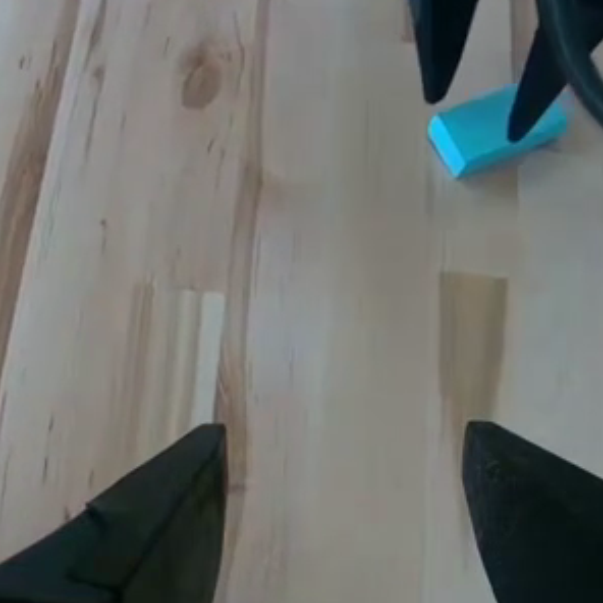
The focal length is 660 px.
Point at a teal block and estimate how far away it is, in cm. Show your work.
Location: (467, 129)
Edges: (486, 96), (509, 157)
Size in pixels = sqrt((509 - 486)^2 + (157 - 96)^2) = 65 px
Real size ≈ 3.1 cm
Depth = focal length * real size / size in pixels = 660 * 3.1 / 65 = 31.5 cm
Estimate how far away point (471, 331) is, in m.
0.292
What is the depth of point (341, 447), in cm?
27.3
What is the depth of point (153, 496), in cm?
7.8
